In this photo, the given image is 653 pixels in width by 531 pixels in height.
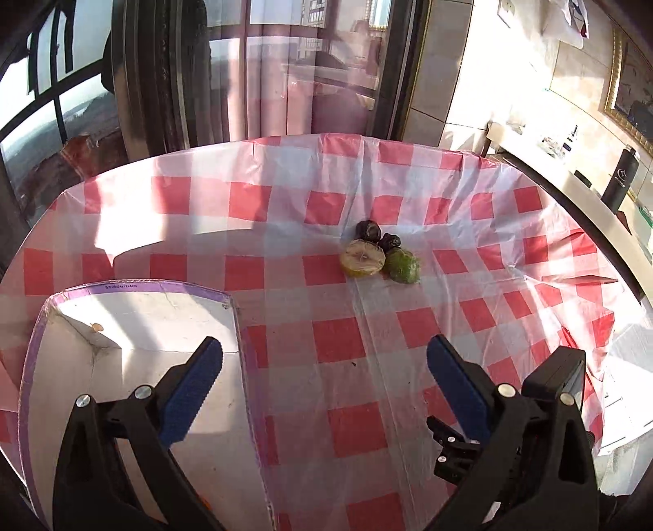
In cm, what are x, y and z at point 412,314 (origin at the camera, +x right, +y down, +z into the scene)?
(11.9, 6.2, 32.9)

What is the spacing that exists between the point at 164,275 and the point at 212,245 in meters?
0.08

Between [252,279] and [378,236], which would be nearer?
[252,279]

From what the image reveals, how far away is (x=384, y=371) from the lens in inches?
10.71

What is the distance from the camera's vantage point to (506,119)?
20.38 inches

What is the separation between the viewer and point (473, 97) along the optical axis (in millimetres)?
400

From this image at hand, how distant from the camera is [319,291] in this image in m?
0.34

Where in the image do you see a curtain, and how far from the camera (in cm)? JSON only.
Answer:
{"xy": [260, 70], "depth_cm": 41.3}

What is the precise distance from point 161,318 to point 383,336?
10.13 inches

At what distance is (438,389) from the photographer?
0.26 meters

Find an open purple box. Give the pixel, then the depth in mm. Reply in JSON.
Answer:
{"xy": [134, 327], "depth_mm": 215}

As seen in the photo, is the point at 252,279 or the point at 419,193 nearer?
the point at 252,279

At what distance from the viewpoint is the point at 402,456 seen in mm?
204

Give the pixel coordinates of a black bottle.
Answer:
(620,180)

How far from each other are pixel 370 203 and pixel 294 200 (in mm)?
123

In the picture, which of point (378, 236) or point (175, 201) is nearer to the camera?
point (175, 201)

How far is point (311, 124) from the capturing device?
0.54 meters

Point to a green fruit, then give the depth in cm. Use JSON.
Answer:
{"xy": [403, 266], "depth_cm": 35.2}

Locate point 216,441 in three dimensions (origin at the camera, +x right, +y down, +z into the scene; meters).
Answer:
(-0.112, 0.178, 0.197)

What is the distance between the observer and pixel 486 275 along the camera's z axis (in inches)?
15.62

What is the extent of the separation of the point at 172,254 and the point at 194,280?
0.05 meters
